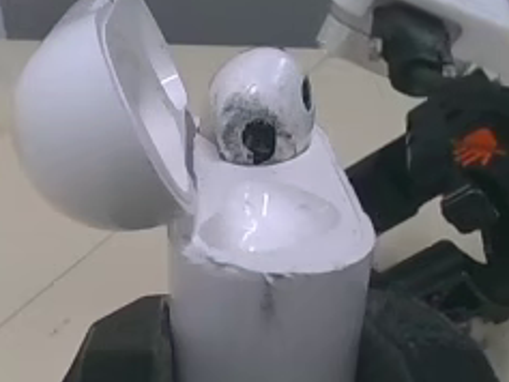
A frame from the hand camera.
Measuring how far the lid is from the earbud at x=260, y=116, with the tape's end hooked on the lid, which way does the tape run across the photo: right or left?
right
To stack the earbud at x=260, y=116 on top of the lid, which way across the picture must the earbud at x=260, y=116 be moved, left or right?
left
